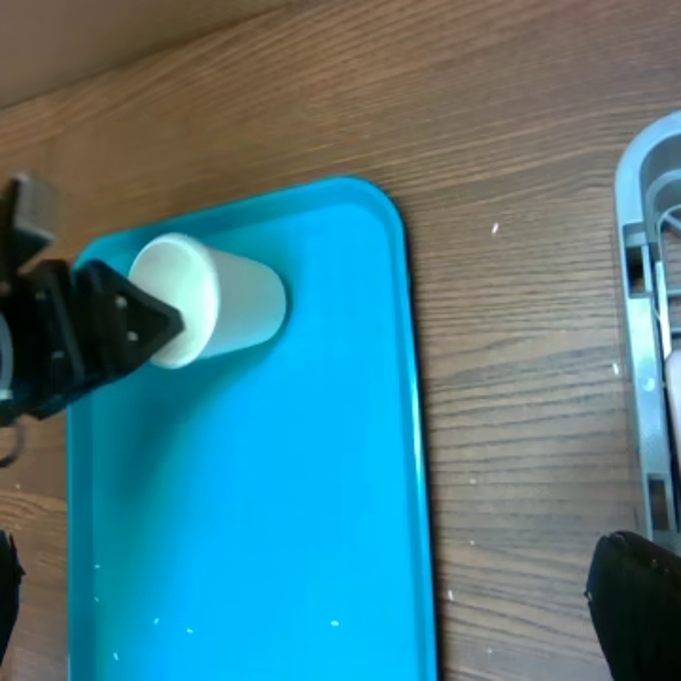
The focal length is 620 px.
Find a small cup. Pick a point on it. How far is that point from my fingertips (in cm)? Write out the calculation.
Where the fingertips would meet: at (301, 563), depth ≈ 9.5 cm
Small cup: at (226, 294), depth ≈ 35.6 cm
Ahead = object depth − fingertip depth = 35.6 − 9.5 = 26.1 cm
Right of the fingertips ≈ -4.4 cm
Down from the fingertips ≈ -6.0 cm
Total distance = √(ahead² + right² + down²) = √(26.1² + (-4.4)² + (-6.0)²) = 27.1 cm
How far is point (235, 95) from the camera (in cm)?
46.4
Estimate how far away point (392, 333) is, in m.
0.38
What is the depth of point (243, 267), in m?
0.38
